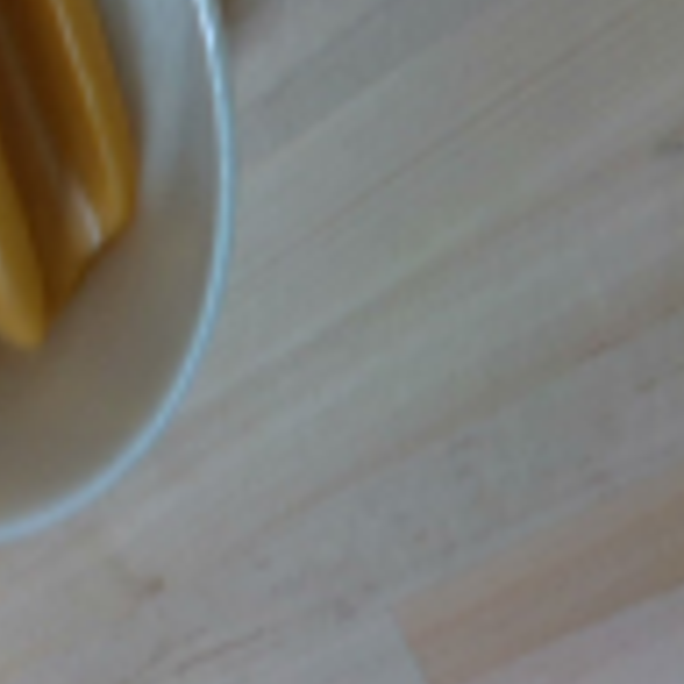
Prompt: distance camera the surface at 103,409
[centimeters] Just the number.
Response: 15.2

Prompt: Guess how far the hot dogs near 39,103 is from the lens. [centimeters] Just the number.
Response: 16.1

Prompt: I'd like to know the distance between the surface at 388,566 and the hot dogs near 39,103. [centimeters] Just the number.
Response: 13.0

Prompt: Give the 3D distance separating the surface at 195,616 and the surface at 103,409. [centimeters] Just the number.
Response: 11.0

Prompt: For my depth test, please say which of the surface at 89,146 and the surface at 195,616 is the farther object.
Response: surface at 195,616

